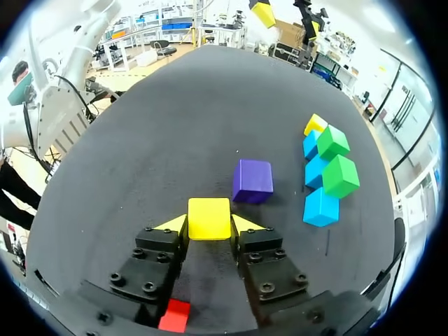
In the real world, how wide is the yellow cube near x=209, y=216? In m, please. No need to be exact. around 0.03 metres
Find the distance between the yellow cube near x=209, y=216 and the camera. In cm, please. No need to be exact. around 10 centimetres
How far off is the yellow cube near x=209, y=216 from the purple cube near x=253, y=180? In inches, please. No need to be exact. around 2 inches
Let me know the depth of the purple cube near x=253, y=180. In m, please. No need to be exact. around 0.12 metres
